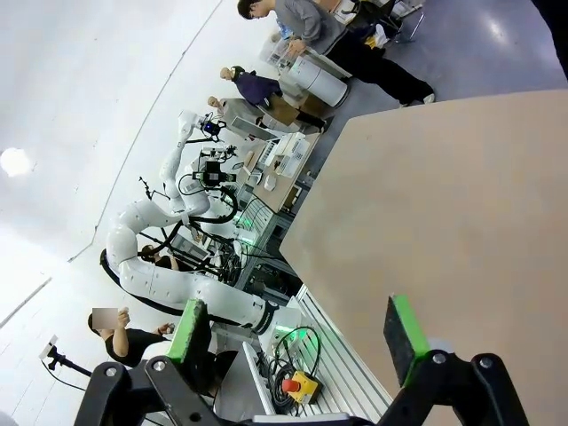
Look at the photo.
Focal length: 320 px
The point at (469,66) lies at roughly 202 cm from the camera.
The distance from the camera to the point at (458,29) is 231 cm.
The actual distance between the point at (67,182) and the point at (458,29) is close to 506 cm.
In camera coordinates, the point at (339,291) has a depth of 75 cm.
The depth at the point at (67,182) is 379 cm.
The point at (335,396) is at a depth of 78 cm.
The point at (500,21) lies at roughly 179 cm from the camera.
A string stretched from the point at (469,66) to the point at (339,291) would measure 228 cm.
